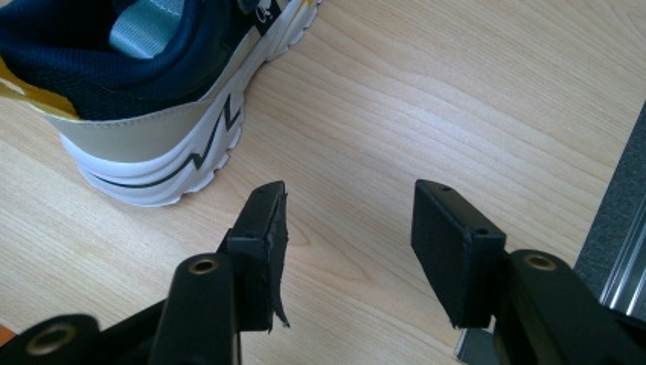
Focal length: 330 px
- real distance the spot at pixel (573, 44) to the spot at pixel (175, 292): 27.1 cm.
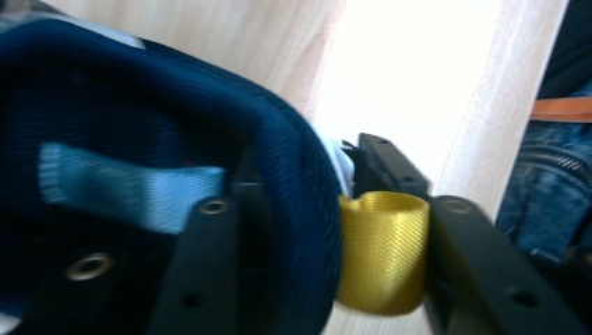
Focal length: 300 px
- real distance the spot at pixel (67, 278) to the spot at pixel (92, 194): 5.2 cm.
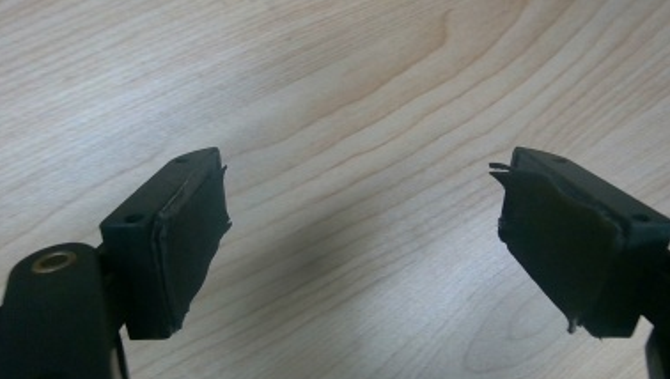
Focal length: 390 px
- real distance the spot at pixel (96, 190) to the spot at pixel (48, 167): 1.9 cm.
